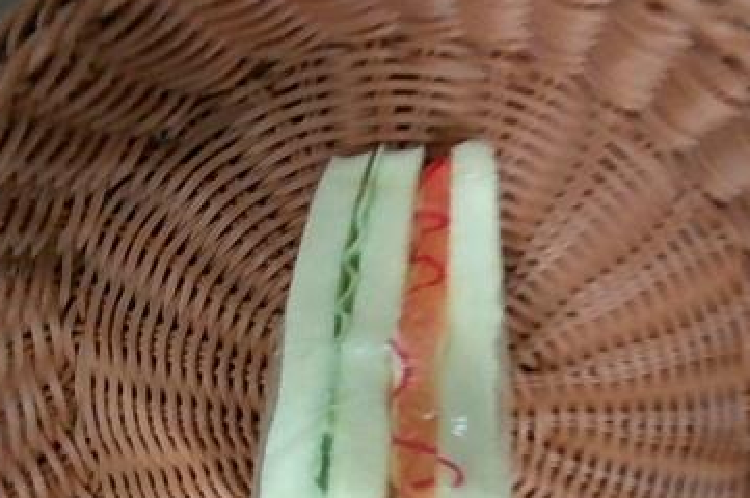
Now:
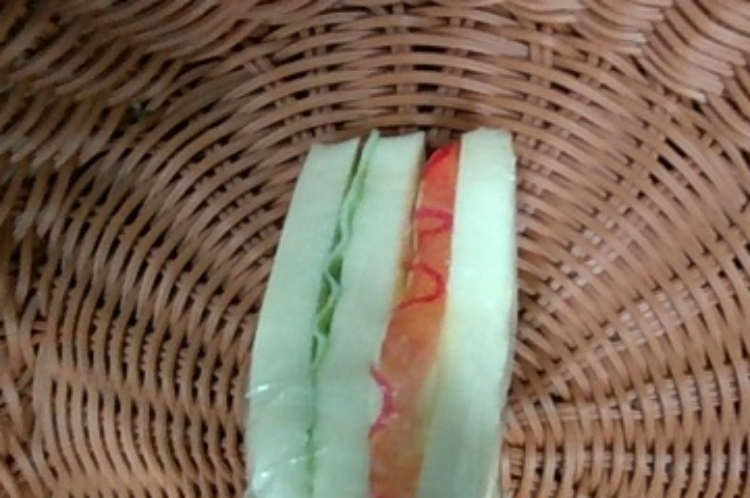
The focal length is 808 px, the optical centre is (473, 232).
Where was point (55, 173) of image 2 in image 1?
[90, 195]
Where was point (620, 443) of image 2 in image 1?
[581, 404]
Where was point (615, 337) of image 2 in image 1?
[573, 313]
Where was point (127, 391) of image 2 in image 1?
[157, 380]
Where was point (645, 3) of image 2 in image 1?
[578, 33]
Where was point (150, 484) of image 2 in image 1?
[179, 462]
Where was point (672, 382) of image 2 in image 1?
[623, 350]
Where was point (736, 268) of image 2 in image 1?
[673, 250]
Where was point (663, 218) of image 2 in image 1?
[609, 210]
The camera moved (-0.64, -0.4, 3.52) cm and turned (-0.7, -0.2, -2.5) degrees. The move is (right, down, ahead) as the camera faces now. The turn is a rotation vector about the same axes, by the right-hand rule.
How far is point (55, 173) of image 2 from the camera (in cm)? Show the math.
Match in image 1: (90, 195)
Lens distortion: small
With the camera's turn undone = (90, 195) rotated by (0.7, 0.2, 2.5) degrees = (95, 169)
Shift in x = 95 - 55 = 40 px
Pixels from centre = 95 - 473 = -378 px
Depth = (focal length * move right - pixels from centre * move ahead) / shift = (808 * (-0.64) - (-378) * 3.52) / 40 = (-517.12 - (-1330.56)) / 40 = 813.44 / 40 = 20.3 cm
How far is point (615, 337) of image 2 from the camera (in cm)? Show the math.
Match in image 1: (573, 313)
Lens distortion: small
With the camera's turn undone = (573, 313) rotated by (0.7, 0.2, 2.5) degrees = (572, 307)
Shift in x = 572 - 615 = -43 px
Pixels from centre = 572 - 473 = 99 px
Depth = (focal length * move right - pixels from centre * move ahead) / shift = (808 * (-0.64) - 99 * 3.52) / (-43) = (-517.12 - 348.48) / (-43) = -865.6 / (-43) = 20.1 cm
